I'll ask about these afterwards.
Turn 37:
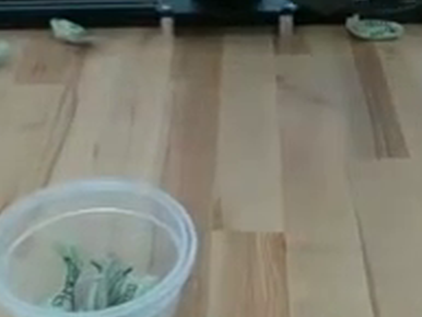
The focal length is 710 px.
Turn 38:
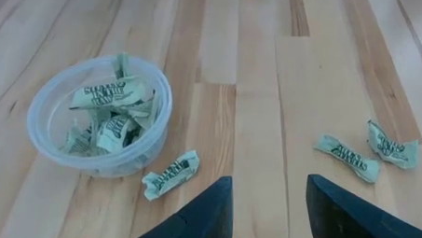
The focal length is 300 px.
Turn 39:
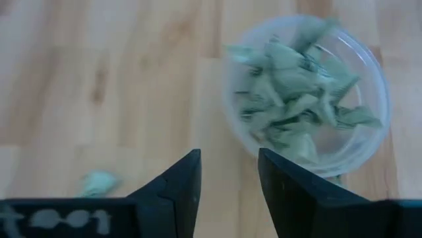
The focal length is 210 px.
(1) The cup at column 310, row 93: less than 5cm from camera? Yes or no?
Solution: no
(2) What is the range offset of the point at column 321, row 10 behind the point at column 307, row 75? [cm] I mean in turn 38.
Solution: 7.1cm
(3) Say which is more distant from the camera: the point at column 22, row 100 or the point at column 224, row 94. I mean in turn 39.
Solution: the point at column 22, row 100
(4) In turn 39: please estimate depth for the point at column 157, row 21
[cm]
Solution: 20.2cm
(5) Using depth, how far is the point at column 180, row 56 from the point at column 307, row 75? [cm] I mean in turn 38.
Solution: 14.3cm
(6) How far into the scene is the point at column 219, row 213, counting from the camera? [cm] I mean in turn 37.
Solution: 44.9cm
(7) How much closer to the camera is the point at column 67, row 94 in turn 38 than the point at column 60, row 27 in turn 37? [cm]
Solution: 39.9cm
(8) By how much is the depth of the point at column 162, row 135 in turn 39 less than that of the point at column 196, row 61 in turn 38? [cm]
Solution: 17.0cm
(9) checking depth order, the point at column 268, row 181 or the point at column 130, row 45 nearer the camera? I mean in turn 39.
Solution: the point at column 268, row 181
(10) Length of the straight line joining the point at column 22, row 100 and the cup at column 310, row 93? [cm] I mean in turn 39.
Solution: 22.4cm
